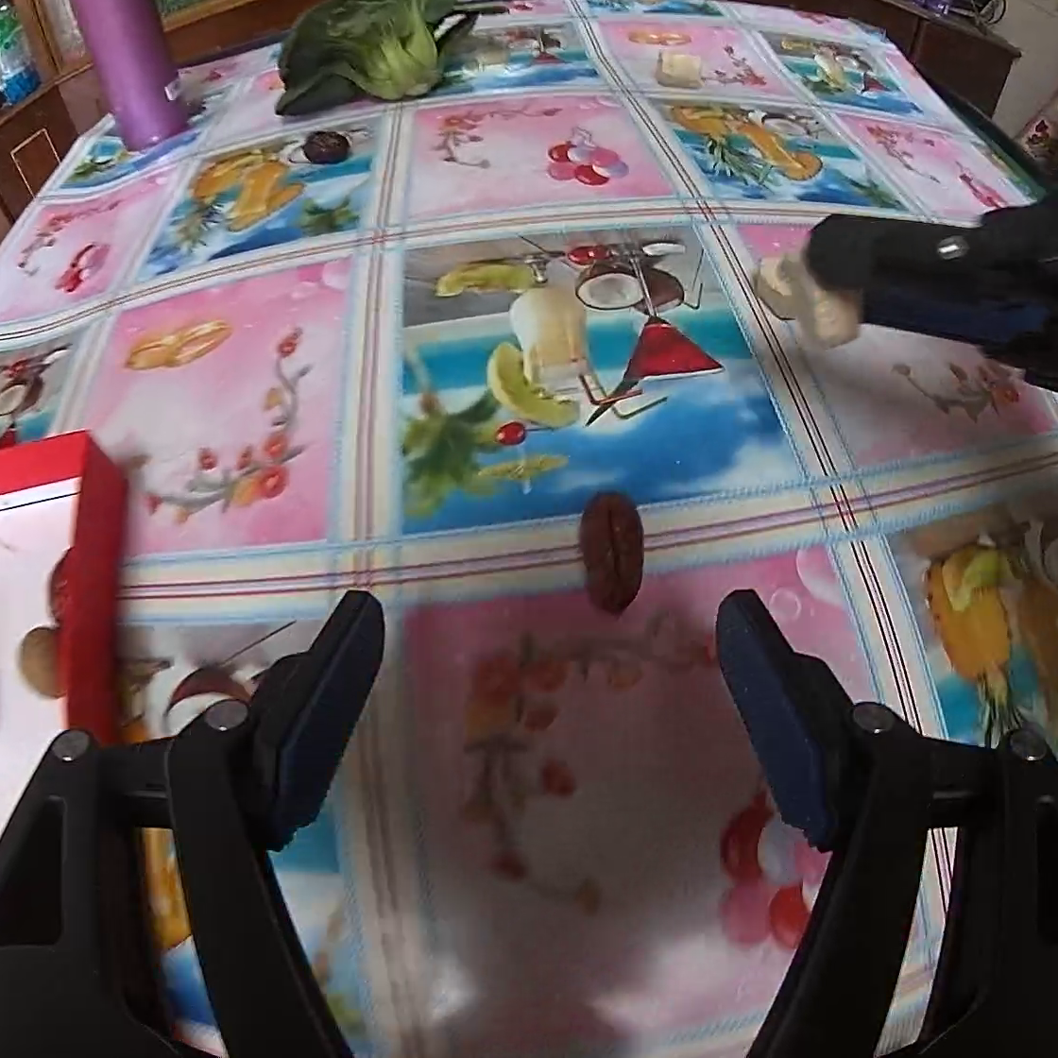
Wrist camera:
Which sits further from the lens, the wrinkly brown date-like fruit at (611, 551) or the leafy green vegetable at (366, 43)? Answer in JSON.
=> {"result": "leafy green vegetable"}
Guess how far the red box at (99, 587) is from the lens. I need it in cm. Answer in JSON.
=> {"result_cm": 13.6}
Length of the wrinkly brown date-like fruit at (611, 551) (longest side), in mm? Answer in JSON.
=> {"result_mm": 32}
